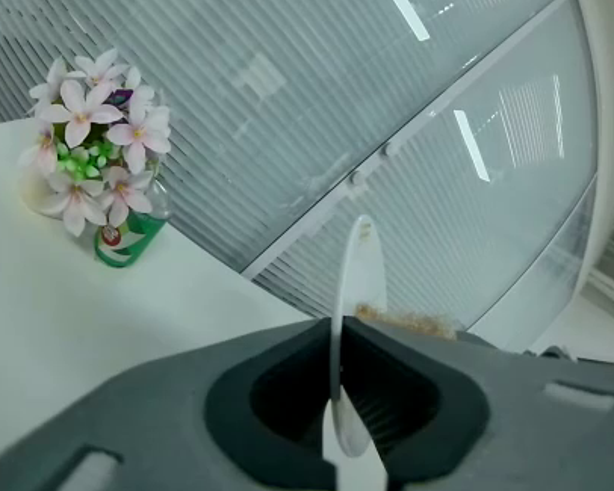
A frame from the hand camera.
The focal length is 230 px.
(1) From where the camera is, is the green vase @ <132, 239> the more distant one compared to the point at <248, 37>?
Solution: no
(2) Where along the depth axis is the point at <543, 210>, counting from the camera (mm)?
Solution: ~696 millimeters
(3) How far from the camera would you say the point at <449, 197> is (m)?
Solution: ~0.547 meters
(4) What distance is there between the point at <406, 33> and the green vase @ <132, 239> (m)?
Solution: ~0.596 meters
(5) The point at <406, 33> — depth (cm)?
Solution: ~32.0 centimeters
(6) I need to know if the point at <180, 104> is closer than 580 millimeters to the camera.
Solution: yes
